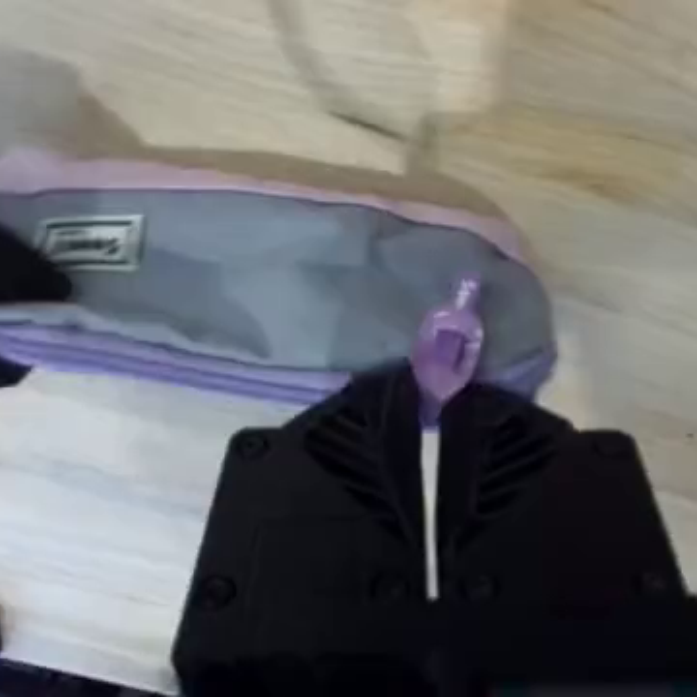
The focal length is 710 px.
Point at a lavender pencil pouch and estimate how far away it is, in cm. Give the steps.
Location: (260, 287)
Edge pixels: (48, 257), (551, 328)
Size in pixels = sqrt((551 - 48)^2 + (328 - 257)^2) = 508 px
Real size ≈ 17.2 cm
Distance = focal length * real size / size in pixels = 710 * 17.2 / 508 = 24.0 cm
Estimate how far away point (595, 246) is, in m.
0.288
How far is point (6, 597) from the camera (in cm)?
46.0
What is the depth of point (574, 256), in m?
0.291
